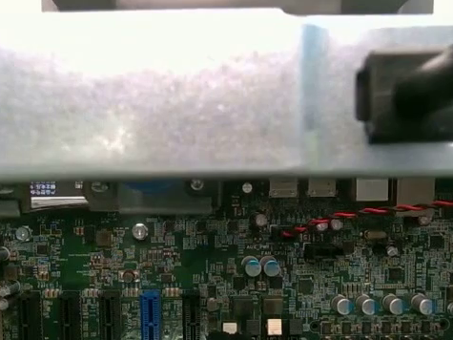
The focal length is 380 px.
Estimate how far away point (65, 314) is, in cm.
18.5
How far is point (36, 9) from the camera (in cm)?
19.9
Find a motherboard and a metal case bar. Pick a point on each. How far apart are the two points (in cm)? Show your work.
Motherboard: pixel (178, 260), depth: about 19.1 cm
Metal case bar: pixel (102, 97), depth: about 3.8 cm
Difference across the image: about 3.4 cm
Depth difference = 19.1 - 3.8 = 15.3 cm
Distance = sqrt(difference across the image^2 + depth difference^2) = sqrt(3.4^2 + 15.3^2) = 15.7 cm
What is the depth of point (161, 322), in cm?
19.3
